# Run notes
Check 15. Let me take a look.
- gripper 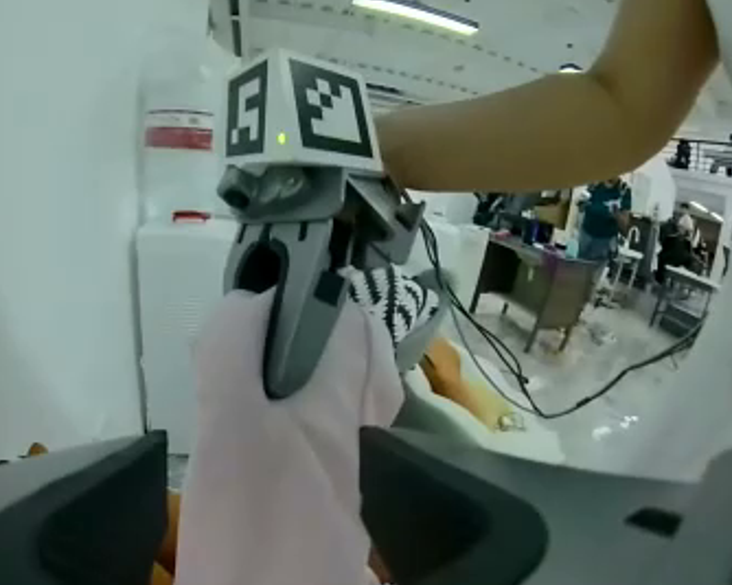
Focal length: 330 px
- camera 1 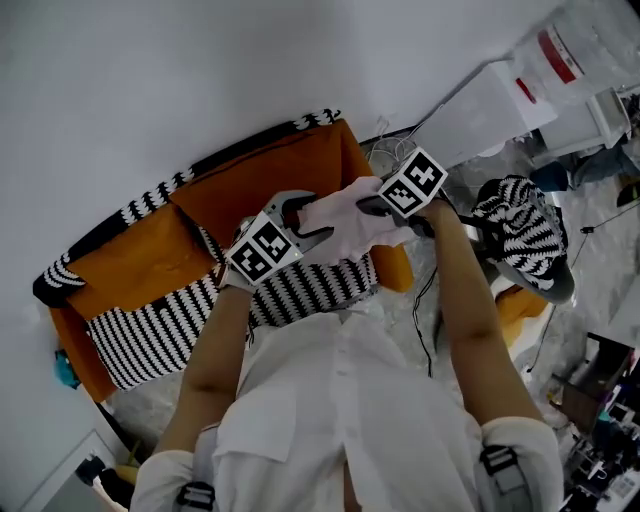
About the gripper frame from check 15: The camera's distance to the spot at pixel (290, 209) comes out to eighteen centimetres.
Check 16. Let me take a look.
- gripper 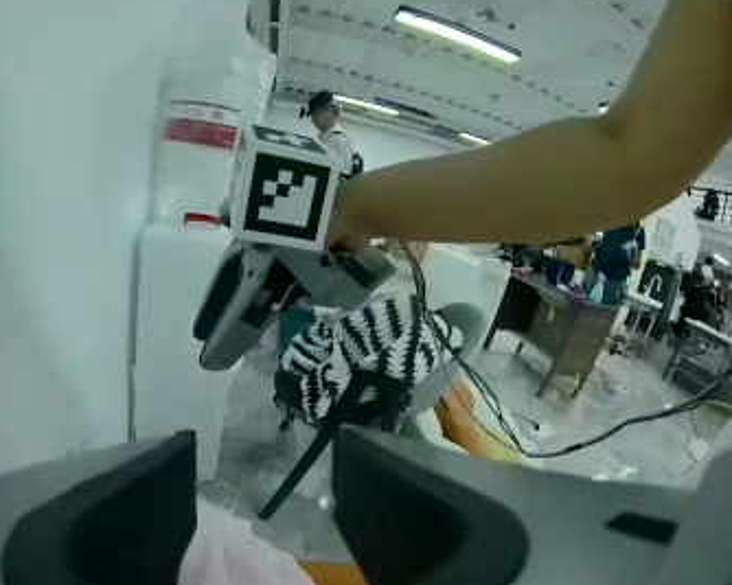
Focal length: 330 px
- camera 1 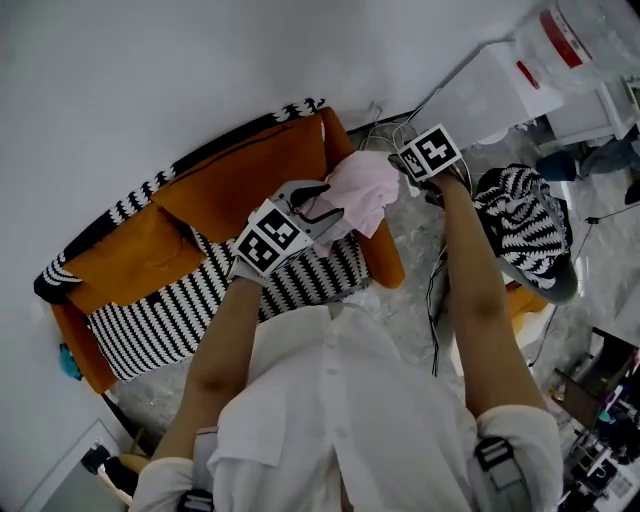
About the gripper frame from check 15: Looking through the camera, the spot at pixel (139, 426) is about eighty-nine centimetres away.
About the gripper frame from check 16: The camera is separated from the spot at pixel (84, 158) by thirty-nine centimetres.
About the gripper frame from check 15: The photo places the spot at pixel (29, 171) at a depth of twenty-nine centimetres.
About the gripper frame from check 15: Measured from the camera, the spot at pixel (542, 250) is two hundred sixty-three centimetres away.
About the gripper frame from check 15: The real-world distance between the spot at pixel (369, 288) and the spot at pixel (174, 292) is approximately fifty-five centimetres.
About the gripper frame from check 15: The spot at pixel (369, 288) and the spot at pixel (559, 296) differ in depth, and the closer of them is the spot at pixel (369, 288).
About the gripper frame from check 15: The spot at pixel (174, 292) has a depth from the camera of eighty-one centimetres.
